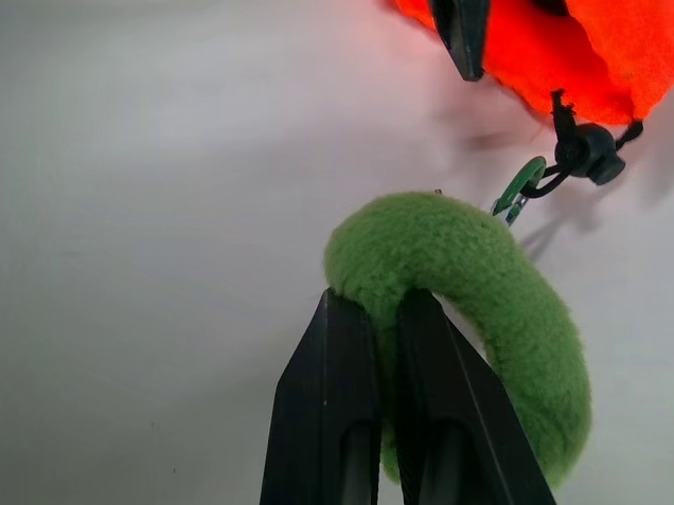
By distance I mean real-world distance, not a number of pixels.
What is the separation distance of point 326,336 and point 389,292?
0.014 m

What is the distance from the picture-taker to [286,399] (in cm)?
6.4

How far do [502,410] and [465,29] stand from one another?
0.297 ft

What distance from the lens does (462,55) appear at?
11.0 centimetres

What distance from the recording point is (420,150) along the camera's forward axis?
16.5 centimetres

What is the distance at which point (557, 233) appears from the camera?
157 mm

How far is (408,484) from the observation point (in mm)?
70

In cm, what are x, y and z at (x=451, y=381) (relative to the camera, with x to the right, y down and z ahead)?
(1.7, 2.0, 6.4)

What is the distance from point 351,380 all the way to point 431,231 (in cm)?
3.3

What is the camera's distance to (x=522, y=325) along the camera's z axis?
83 millimetres

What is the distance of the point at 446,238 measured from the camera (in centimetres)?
8.0

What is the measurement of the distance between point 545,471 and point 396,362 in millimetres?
39

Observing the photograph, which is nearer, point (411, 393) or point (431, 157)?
point (411, 393)

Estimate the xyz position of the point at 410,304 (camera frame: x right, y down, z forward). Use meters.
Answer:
(0.013, 0.010, 0.077)

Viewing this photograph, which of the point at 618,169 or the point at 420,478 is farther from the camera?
the point at 618,169

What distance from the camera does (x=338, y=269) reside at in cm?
7.9

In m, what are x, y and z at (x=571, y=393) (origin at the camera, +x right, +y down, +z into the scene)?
(0.046, 0.028, 0.083)

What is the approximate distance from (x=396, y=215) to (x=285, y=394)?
39 mm

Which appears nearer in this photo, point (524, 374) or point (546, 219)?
point (524, 374)

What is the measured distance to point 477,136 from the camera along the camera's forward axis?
169 mm
